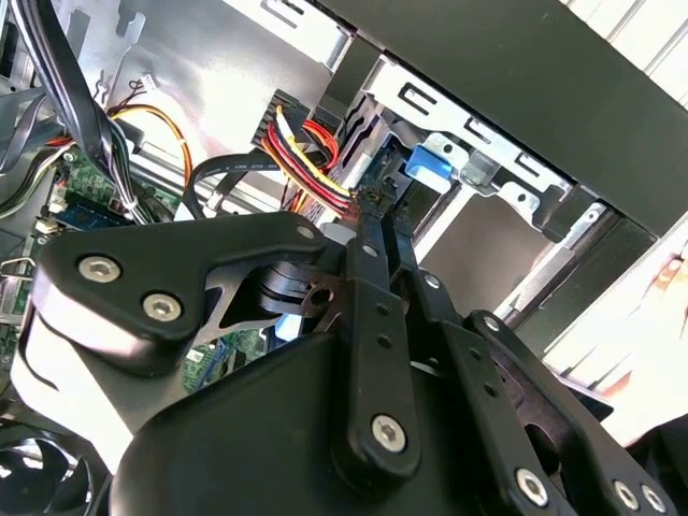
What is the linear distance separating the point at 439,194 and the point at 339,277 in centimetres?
7.2

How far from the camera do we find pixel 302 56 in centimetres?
27.9

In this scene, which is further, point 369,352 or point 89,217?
point 89,217

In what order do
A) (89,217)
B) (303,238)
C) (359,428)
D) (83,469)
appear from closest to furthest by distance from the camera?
1. (359,428)
2. (303,238)
3. (89,217)
4. (83,469)

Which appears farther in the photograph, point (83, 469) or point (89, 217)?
point (83, 469)

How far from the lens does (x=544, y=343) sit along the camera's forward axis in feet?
0.572

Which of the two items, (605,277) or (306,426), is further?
(605,277)

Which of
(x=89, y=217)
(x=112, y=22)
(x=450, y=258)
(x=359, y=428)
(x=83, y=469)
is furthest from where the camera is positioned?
(x=83, y=469)

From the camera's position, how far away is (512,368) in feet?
0.343

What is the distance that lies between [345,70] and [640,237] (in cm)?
12.0

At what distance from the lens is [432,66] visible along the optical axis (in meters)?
0.123

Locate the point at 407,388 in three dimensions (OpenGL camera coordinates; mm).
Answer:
(12, -23, -75)

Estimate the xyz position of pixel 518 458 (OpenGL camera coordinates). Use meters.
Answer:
(0.029, -0.033, -0.069)

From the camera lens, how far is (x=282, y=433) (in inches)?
2.54

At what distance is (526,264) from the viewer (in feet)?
0.657

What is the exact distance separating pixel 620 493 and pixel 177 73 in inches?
11.97

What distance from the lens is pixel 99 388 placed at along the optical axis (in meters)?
0.066

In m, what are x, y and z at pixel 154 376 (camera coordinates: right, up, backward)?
(-0.032, -0.020, -0.071)

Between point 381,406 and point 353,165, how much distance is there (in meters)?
0.119

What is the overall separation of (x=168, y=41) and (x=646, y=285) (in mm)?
430

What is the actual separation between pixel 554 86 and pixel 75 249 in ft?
0.433

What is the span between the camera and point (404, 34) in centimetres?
11.9

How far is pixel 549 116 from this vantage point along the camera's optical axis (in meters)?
0.131
